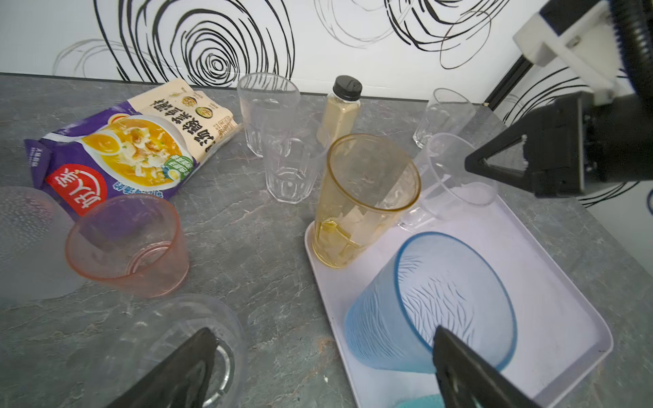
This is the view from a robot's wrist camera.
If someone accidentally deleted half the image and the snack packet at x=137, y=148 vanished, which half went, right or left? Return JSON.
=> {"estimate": "left"}
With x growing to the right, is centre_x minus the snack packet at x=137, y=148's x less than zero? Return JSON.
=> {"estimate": "no"}
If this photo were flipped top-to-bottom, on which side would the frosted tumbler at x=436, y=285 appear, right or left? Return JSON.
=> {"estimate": "right"}
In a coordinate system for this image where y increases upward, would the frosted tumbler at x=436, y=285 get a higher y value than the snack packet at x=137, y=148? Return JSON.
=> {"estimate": "no"}
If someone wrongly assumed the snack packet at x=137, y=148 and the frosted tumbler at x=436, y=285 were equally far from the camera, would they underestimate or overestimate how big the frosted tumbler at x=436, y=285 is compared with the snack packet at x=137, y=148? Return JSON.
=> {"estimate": "overestimate"}
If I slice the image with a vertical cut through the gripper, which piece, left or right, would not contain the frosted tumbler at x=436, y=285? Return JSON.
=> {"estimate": "left"}
